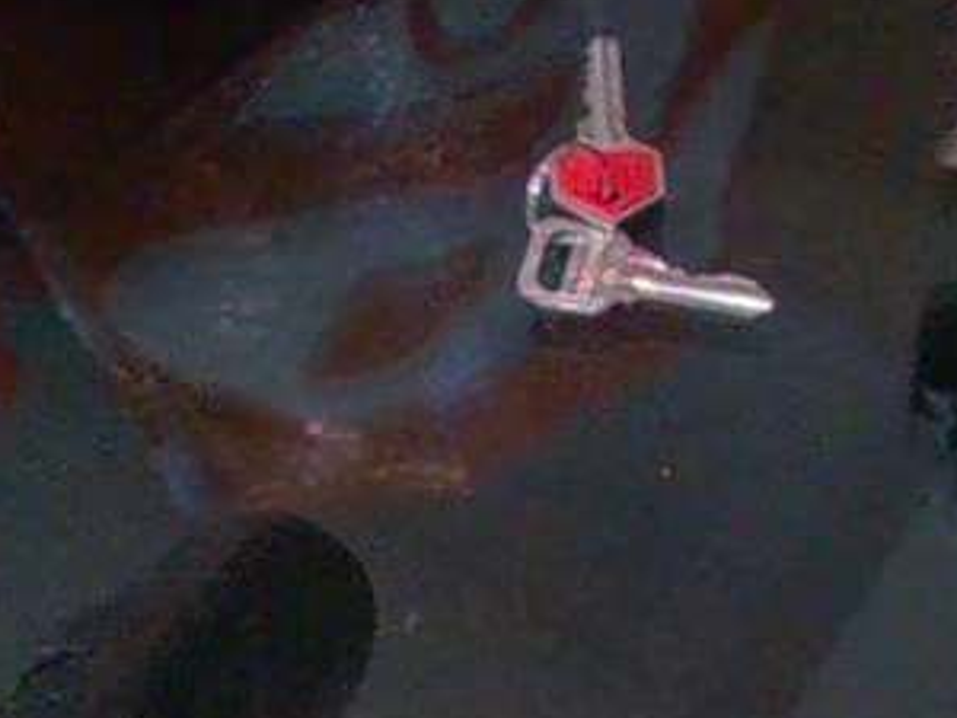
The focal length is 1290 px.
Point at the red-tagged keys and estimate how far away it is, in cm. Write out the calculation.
Pixel: (614, 231)
Opposite edges: (518, 273), (665, 184)
Apparent size = √((665 − 518)² + (273 − 184)²) = 172 px
Real size ≈ 3.4 cm
Distance = focal length × real size ÷ apparent size = 1290 × 3.4 ÷ 172 = 25.5 cm
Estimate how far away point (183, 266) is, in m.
0.248
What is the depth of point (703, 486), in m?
0.227
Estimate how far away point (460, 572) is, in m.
0.221
